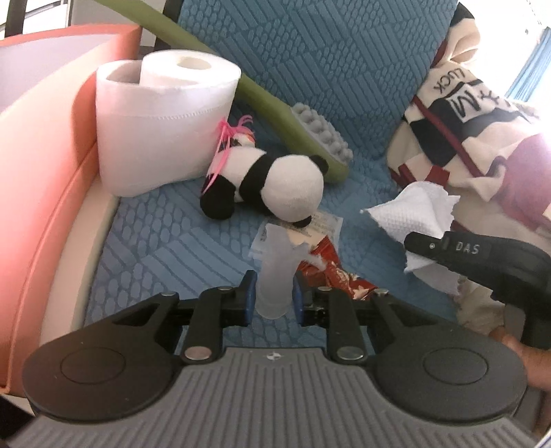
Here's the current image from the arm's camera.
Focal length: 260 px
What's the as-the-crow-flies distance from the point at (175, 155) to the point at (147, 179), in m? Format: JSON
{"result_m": 0.032}
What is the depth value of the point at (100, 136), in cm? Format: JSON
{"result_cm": 16.4}
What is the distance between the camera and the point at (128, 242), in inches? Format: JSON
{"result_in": 6.9}
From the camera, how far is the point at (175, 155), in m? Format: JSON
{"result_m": 0.202}
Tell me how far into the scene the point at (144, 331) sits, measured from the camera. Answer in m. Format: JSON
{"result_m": 0.065}
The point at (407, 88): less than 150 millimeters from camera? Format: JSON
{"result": false}
